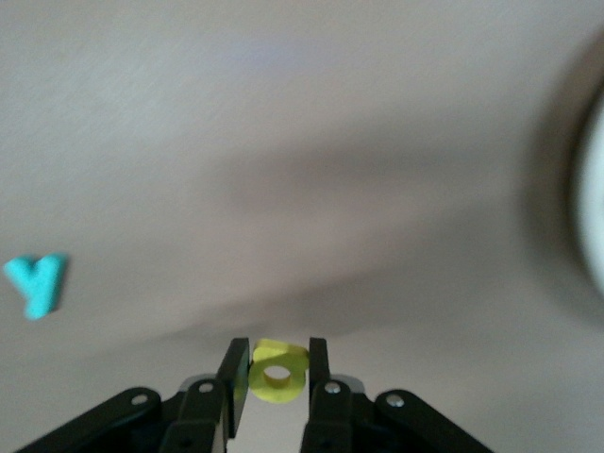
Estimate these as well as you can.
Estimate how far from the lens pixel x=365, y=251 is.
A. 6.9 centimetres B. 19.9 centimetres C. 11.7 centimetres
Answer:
B
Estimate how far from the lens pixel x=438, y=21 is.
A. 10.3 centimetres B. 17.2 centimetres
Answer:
B
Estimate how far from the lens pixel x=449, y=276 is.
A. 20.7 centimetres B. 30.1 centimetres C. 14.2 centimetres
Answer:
A
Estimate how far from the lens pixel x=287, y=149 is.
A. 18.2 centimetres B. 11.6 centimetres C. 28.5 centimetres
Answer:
A
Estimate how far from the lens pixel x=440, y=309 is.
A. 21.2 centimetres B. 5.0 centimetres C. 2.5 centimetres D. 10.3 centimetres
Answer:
A
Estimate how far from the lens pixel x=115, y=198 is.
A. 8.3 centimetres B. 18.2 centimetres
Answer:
B
